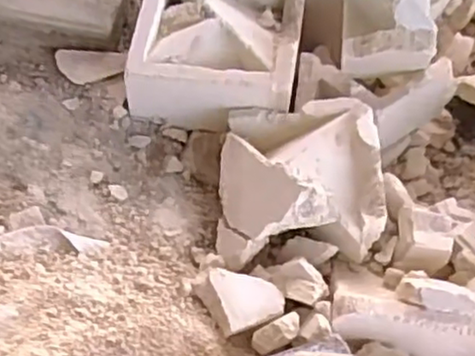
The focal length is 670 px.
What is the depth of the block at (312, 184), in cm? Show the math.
Edges: (218, 185), (384, 185)
Actual size ≈ 18.8 cm
Size in pixels = 384 - 218 = 166 px
Depth = focal length * actual size / size in pixels = 670 * 18.8 / 166 = 75.9 cm
